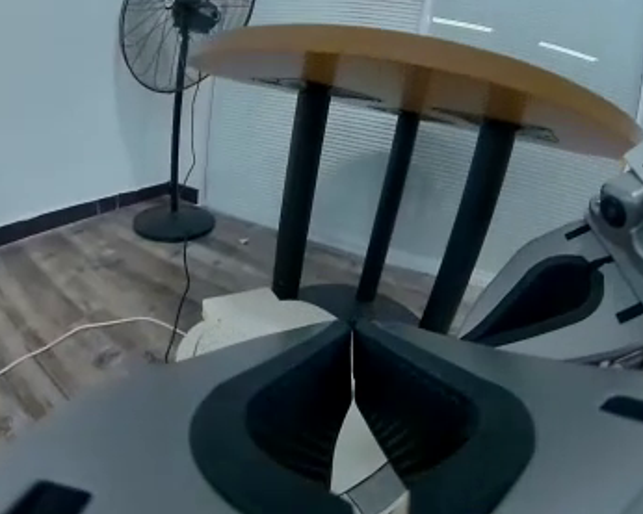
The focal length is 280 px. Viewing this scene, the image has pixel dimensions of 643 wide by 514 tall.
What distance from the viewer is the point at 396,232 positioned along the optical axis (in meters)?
1.373

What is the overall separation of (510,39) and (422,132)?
0.618m

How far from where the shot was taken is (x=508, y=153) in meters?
0.434

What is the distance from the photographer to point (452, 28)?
0.915m

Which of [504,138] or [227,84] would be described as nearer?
[504,138]

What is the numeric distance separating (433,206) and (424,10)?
3.137 feet

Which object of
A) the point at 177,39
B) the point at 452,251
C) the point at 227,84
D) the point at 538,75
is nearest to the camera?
the point at 538,75

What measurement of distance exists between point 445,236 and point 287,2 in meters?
1.484

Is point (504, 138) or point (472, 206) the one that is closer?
point (504, 138)

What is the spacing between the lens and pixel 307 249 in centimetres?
148.1

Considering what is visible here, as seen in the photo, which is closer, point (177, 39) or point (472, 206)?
point (472, 206)

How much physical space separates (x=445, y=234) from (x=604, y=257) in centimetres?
126.0

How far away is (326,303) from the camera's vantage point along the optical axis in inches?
42.85

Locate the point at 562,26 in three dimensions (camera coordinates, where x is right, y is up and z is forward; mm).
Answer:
(1097, 995, 725)

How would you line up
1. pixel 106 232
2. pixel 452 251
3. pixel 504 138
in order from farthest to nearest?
pixel 106 232, pixel 452 251, pixel 504 138

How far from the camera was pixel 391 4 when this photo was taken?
3.120ft

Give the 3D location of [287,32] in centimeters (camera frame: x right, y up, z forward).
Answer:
(-3.8, 20.8, 21.1)

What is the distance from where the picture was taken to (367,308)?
1.088m

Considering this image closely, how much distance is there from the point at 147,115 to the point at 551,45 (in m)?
2.165

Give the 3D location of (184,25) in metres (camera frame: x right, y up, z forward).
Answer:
(-0.654, 0.999, 0.938)

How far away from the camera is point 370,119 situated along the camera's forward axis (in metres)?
1.208

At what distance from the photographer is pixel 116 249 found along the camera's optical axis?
3.759 ft

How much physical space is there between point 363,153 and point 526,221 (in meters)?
0.872
